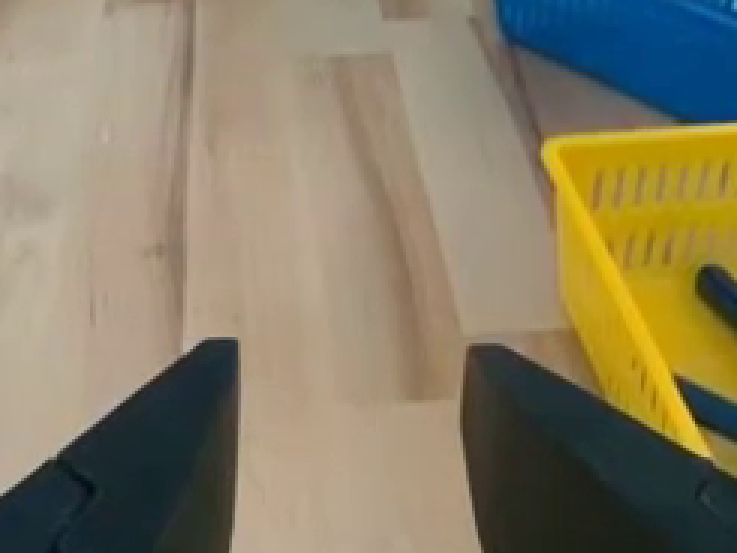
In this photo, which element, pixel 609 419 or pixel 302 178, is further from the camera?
pixel 302 178

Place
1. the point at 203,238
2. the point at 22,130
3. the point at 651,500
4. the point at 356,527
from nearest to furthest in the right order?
1. the point at 651,500
2. the point at 356,527
3. the point at 203,238
4. the point at 22,130

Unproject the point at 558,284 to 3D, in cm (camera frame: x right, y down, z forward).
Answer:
(6.3, 0.2, 33.9)

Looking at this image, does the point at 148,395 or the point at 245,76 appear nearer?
the point at 148,395

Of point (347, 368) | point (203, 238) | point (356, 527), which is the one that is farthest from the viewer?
point (203, 238)

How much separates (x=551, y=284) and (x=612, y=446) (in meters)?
0.27

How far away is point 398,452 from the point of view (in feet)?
0.96

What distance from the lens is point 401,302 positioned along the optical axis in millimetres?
337

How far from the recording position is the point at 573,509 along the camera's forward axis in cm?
7.9

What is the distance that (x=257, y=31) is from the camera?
462 millimetres

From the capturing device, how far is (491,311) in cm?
33.6

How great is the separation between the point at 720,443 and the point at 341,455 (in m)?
0.11

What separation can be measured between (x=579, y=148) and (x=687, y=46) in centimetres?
11.3

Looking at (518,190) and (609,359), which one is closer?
(609,359)

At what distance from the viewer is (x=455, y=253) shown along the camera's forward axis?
1.166 feet

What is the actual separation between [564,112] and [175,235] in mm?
176

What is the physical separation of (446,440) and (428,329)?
45 millimetres

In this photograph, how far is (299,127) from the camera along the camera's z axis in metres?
0.41

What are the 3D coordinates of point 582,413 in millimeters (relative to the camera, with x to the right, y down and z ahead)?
(18, 12, 88)

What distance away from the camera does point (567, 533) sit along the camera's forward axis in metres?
0.08

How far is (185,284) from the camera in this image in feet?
1.11

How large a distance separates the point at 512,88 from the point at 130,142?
16.8cm

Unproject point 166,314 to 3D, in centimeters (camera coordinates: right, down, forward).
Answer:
(-6.9, 1.3, 32.9)
